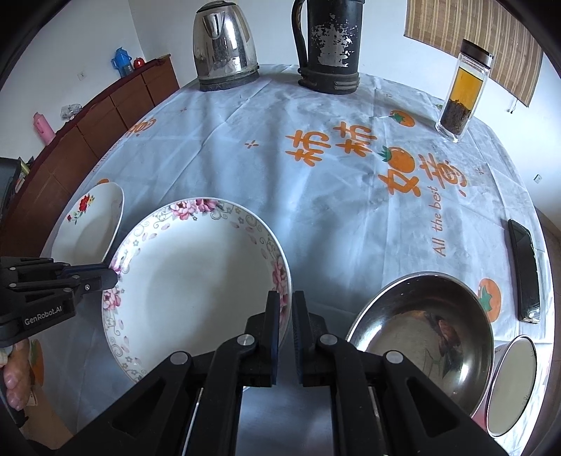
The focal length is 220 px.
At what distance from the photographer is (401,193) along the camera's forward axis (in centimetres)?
23.0

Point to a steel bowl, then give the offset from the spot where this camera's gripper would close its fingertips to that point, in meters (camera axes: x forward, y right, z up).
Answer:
(424, 333), offset (0.000, 0.108, -0.035)

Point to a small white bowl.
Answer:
(512,382)

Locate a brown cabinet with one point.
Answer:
(87, 129)

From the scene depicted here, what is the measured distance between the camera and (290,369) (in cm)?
15.1

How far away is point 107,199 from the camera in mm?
236

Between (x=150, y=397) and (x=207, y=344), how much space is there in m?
0.112

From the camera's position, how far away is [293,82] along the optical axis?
0.408m

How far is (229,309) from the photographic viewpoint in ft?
0.546

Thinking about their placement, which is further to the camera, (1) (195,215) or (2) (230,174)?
(2) (230,174)

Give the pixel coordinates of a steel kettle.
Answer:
(224, 45)

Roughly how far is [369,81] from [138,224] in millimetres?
606

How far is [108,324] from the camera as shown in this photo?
135 mm

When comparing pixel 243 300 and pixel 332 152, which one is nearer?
pixel 243 300

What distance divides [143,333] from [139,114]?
2273mm

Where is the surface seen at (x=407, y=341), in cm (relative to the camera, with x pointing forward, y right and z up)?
(13.2, 9.6, -7.7)

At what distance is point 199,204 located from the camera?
0.617ft

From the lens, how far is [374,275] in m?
0.185

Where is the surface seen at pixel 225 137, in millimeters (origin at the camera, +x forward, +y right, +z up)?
(299, -89, 161)

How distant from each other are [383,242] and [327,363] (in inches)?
6.43

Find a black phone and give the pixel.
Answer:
(524, 270)

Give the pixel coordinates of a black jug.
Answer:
[329, 45]

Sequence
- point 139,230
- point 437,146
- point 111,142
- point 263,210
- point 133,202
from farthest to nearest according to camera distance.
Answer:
point 111,142 → point 437,146 → point 133,202 → point 263,210 → point 139,230
